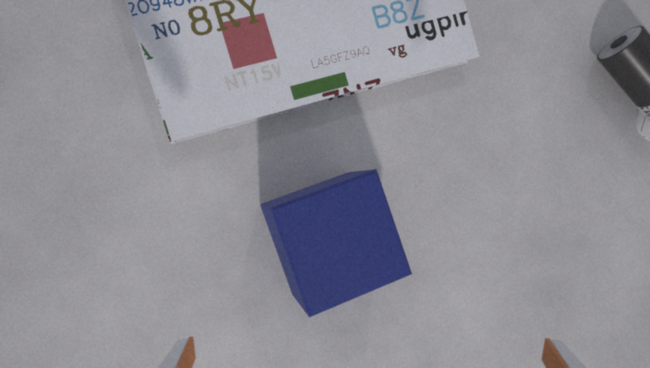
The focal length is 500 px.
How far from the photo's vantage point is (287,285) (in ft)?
0.805

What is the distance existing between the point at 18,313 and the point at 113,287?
0.040m

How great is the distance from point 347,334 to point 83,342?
0.123 m

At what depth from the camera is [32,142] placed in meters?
0.221

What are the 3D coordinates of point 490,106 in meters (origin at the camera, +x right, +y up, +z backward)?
(0.089, 0.041, -0.270)

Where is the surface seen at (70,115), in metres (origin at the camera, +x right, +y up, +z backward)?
(-0.114, 0.031, -0.225)

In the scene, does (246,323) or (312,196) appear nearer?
(312,196)

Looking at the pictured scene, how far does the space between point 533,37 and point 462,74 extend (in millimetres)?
48

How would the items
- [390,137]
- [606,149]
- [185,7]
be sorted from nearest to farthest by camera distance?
[185,7], [390,137], [606,149]

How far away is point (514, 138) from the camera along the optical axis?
27.3 centimetres

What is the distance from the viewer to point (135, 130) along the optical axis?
23.0 cm

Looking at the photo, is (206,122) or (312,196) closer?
(312,196)

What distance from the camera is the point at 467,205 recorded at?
10.50 inches

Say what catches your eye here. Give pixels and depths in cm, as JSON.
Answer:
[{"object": "battery", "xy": [630, 65], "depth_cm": 26.3}, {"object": "cube", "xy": [336, 240], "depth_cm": 20.3}]

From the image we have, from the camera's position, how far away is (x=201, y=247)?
237 millimetres

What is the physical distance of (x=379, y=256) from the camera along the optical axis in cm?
20.7

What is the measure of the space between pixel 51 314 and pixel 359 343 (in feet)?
0.472

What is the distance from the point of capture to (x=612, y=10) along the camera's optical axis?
28.7 centimetres
